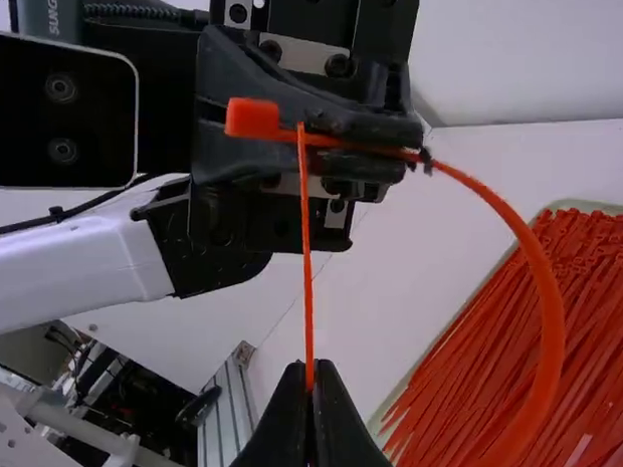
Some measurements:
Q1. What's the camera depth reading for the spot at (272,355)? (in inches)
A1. I'd say 30.8 inches.

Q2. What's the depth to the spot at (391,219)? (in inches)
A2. Roughly 29.8 inches from the viewpoint.

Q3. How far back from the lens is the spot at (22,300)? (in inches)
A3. Somewhere near 8.8 inches.

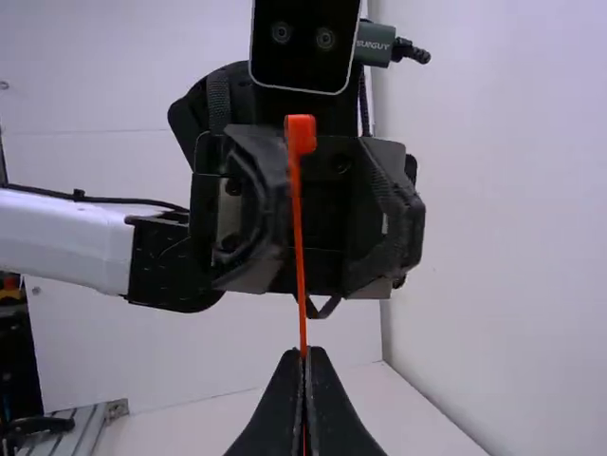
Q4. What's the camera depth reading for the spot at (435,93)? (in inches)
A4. I'd say 28.7 inches.

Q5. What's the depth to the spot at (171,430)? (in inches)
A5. Roughly 29.3 inches from the viewpoint.

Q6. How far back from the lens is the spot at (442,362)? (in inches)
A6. Somewhere near 30.6 inches.

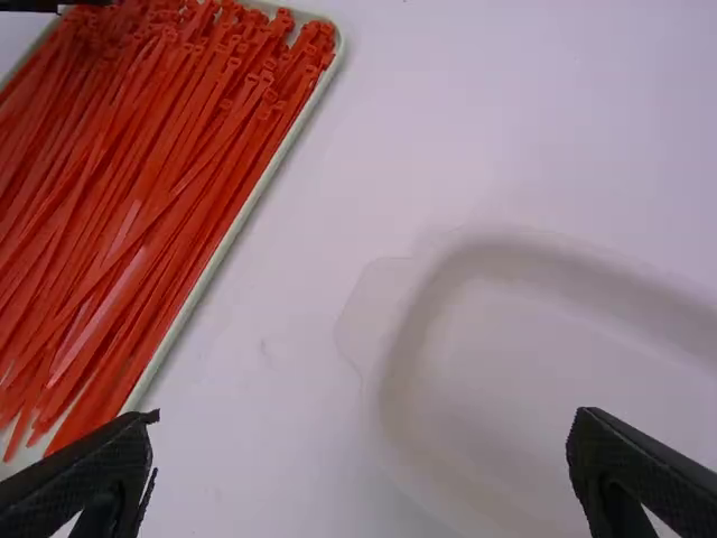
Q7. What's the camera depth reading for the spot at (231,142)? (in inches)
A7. I'd say 12.0 inches.

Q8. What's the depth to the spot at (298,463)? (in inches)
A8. Roughly 9.5 inches from the viewpoint.

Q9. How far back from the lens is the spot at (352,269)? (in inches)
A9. Somewhere near 10.8 inches.

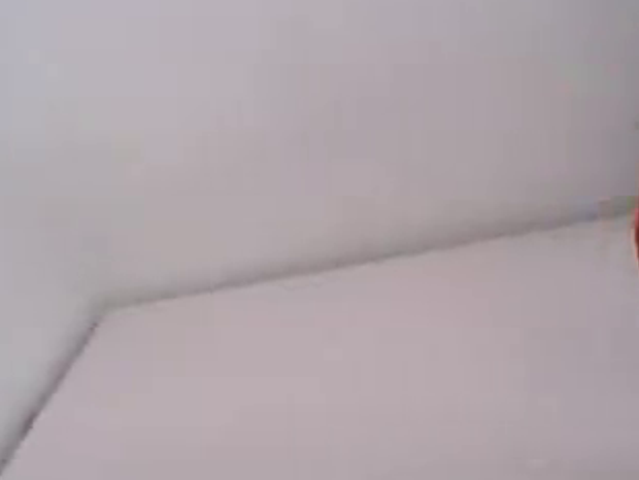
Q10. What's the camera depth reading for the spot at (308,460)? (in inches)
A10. I'd say 24.4 inches.

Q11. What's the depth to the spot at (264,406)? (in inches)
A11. Roughly 28.0 inches from the viewpoint.

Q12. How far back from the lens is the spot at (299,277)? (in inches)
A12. Somewhere near 38.6 inches.

